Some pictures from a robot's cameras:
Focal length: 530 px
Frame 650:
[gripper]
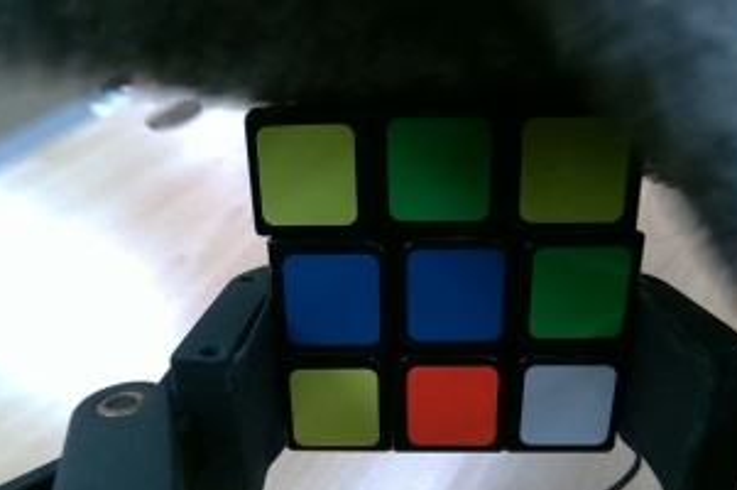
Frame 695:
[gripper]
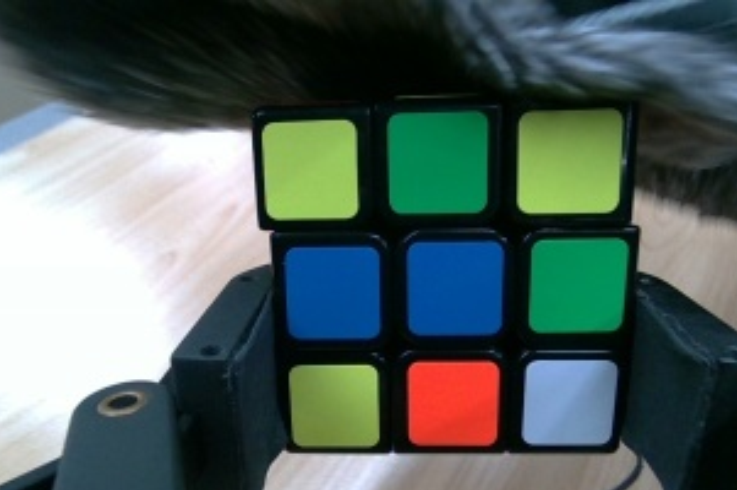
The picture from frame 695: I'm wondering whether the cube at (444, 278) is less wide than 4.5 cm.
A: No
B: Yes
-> A
